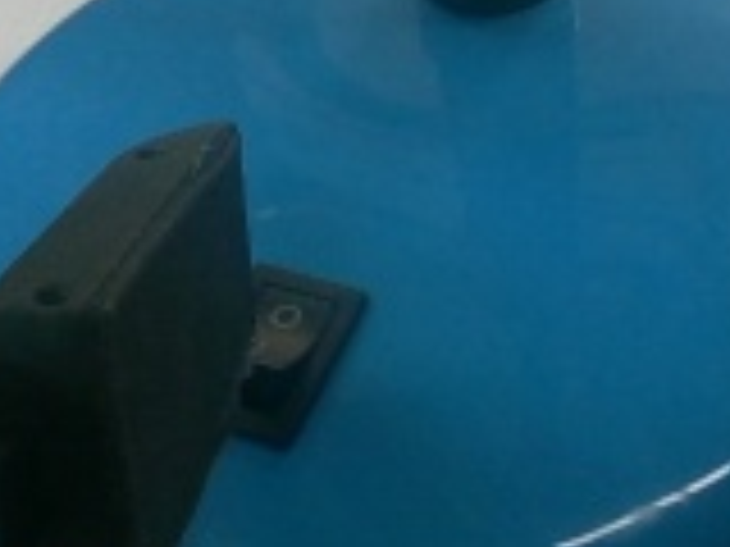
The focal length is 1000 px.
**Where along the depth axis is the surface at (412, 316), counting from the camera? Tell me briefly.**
The camera is 0.115 m from the surface at (412, 316).

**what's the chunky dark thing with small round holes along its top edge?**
probably a gripper finger

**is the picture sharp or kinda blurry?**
a bit blurry

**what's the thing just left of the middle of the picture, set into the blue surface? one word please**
switch

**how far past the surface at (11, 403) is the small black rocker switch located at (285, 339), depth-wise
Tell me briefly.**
The small black rocker switch located at (285, 339) sits 0.040 m further back.

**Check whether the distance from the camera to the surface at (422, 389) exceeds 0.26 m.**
No

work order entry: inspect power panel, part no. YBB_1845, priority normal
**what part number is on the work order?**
the part number is YBB_1845.

